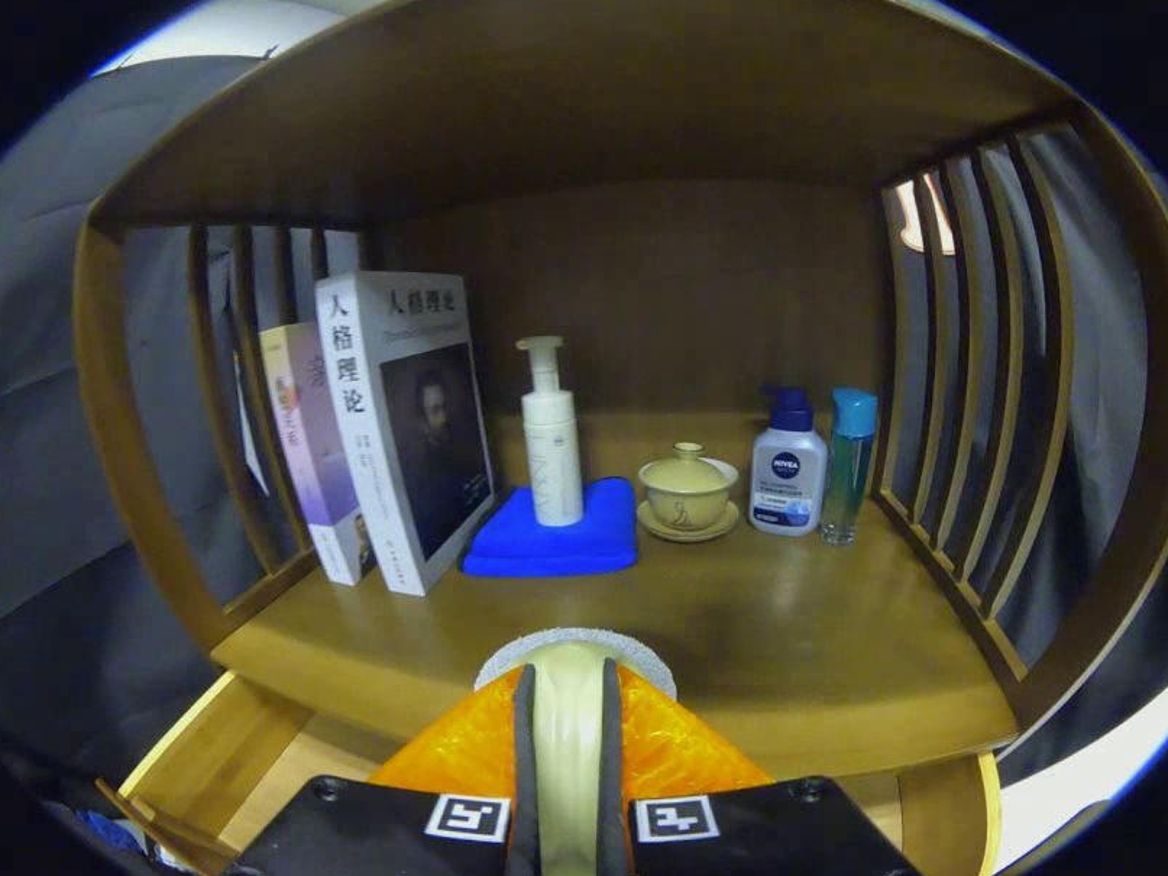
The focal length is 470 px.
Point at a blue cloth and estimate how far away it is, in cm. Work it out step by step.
Location: (520, 549)
Opposite edges: (477, 535), (634, 522)
Span in pixels = sqrt((634 - 477)**2 + (535 - 522)**2) = 158 px
Physical span ~ 12.9 cm
Distance = focal length * physical span / span in pixels = 470 * 12.9 / 158 = 38.4 cm
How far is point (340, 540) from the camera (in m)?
0.34
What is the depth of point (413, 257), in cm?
43.8
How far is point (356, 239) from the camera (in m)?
0.41
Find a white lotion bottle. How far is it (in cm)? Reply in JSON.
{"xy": [552, 448], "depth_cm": 38.6}
